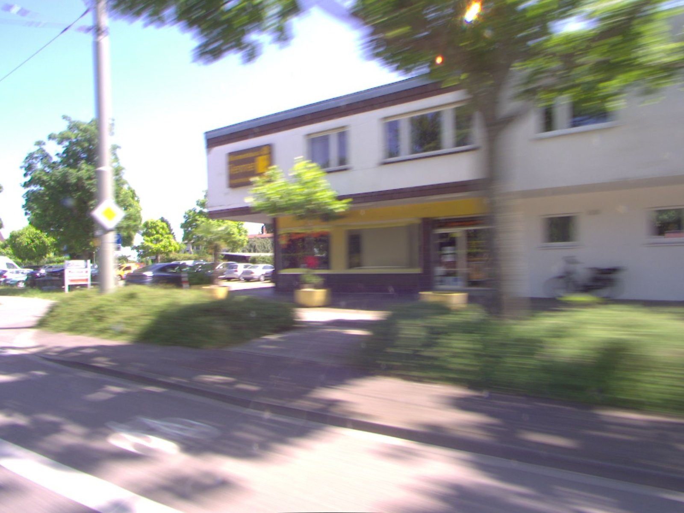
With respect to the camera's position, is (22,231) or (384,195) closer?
(384,195)

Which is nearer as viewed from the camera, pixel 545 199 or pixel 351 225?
pixel 545 199

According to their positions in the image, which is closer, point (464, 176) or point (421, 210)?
point (464, 176)

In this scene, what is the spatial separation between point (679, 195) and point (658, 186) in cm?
67

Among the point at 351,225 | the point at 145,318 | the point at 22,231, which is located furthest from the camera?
the point at 22,231

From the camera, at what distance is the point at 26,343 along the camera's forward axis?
8699 millimetres

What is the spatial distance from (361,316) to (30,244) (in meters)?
56.7

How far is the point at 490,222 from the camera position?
608cm

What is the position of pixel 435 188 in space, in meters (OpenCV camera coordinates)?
(2.91, -2.04, 13.18)

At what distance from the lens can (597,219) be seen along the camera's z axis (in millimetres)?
12608

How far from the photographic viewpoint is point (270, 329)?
27.5 feet

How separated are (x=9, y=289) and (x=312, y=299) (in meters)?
21.2

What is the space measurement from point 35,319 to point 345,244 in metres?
10.8

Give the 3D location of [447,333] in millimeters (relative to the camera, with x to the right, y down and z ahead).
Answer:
(1343, 937, 5357)

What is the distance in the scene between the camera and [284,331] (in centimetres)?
878

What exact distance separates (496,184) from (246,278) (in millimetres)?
30509

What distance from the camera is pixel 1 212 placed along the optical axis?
962 inches

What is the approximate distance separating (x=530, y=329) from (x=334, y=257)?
53.5 feet

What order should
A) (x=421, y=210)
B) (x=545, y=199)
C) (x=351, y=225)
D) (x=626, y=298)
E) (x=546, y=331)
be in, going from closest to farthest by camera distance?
(x=546, y=331) → (x=626, y=298) → (x=545, y=199) → (x=421, y=210) → (x=351, y=225)

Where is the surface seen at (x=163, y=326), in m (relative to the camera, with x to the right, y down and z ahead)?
(-3.48, 1.33, 8.08)

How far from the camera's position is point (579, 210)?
12.9 m

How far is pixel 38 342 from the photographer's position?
8755 mm

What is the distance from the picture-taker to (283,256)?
754 inches
